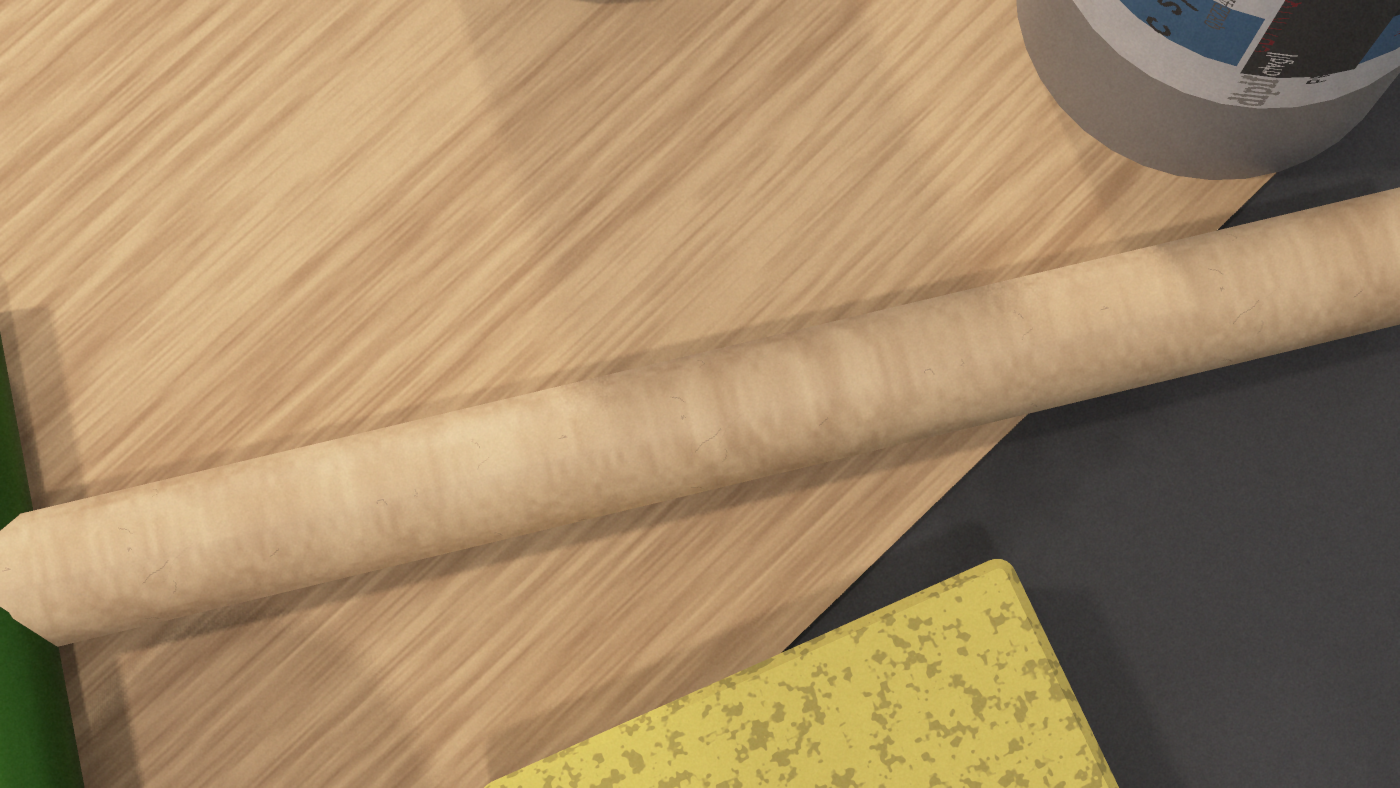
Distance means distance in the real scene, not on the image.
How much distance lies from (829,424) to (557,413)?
0.048 meters

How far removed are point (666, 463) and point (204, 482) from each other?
0.266ft

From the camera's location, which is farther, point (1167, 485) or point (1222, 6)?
point (1167, 485)

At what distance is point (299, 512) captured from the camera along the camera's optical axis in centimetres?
42.1

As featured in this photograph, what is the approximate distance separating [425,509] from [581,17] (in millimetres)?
107

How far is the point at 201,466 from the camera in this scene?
1.474ft

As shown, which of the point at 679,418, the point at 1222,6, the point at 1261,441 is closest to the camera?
the point at 1222,6

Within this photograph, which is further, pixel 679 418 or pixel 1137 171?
pixel 1137 171

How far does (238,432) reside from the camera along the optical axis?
0.451 metres

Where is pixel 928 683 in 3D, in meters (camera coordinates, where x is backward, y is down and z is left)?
(-0.408, 0.049, -0.038)

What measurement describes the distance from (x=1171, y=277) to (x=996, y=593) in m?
0.067

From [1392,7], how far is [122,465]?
23.8 cm

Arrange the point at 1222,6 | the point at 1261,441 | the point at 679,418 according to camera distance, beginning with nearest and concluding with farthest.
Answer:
the point at 1222,6
the point at 679,418
the point at 1261,441

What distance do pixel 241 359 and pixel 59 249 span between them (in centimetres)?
4.1

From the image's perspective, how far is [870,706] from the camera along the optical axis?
16.02 inches

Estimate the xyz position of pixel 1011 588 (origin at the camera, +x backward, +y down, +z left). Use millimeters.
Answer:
(-412, 33, -53)

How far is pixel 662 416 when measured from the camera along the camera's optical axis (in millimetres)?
426

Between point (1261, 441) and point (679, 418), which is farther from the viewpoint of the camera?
point (1261, 441)

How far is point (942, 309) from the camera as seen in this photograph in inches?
17.04

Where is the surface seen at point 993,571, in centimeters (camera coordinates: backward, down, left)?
(-41.2, 3.0, -5.0)

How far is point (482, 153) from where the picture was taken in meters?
0.463

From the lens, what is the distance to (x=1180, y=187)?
0.462 m

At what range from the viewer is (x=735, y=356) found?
431mm
